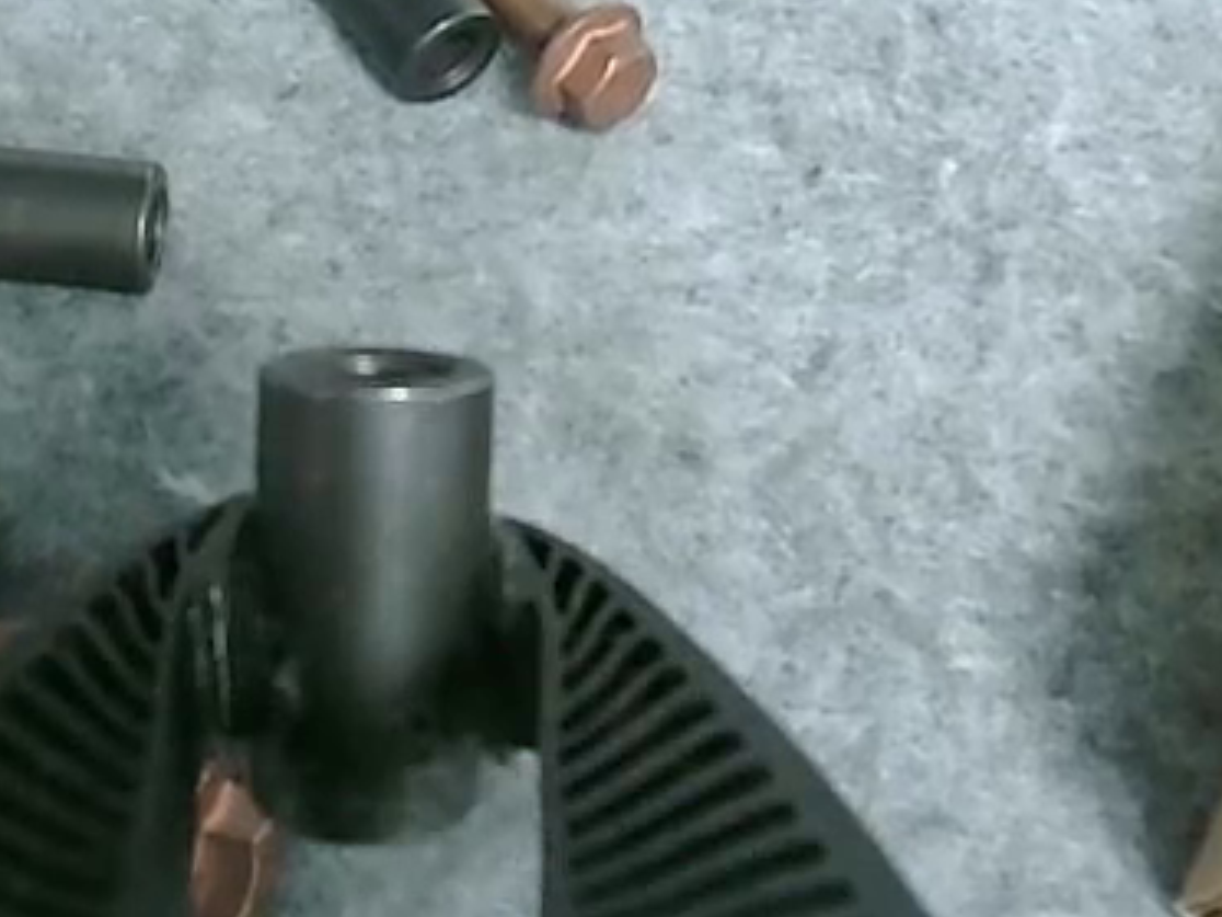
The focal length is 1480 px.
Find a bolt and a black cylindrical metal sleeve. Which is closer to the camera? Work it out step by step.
Bolt: pixel (596, 70), depth ~ 20.8 cm
Black cylindrical metal sleeve: pixel (64, 218), depth ~ 18.5 cm
Compare the depths: 18.5 < 20.8
Closer to the camera: black cylindrical metal sleeve
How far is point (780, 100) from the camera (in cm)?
22.3
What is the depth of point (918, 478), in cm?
18.9
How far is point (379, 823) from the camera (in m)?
0.12
